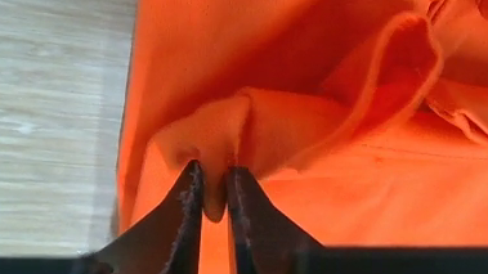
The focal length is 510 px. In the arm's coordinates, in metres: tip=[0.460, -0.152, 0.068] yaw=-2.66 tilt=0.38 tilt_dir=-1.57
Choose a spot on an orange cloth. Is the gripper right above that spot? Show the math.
Orange cloth: pixel (389, 1)
Where the gripper would land: (201, 114)
Gap right in the image: about 0.059 m
Gap up in the image: about 0.040 m
Image right, in the arm's axes = (cos(yaw), sin(yaw)) = (cos(-2.66), sin(-2.66)) = (-0.886, -0.463)
Image up, in the arm's axes = (-sin(yaw), cos(yaw)) = (0.463, -0.886)
Move = gap right * image right + gap up * image up = 0.059 * (-0.886, -0.463) + 0.040 * (0.463, -0.886) = (-0.034, -0.063) m
New position = tip + move = (0.460, -0.152) + (-0.034, -0.063) = (0.426, -0.215) m
Distance to move = sqrt((-0.034)^2 + (-0.063)^2) = 0.072 m
Lined up (within 0.02 m)? 0.072 >= 0.02, so no
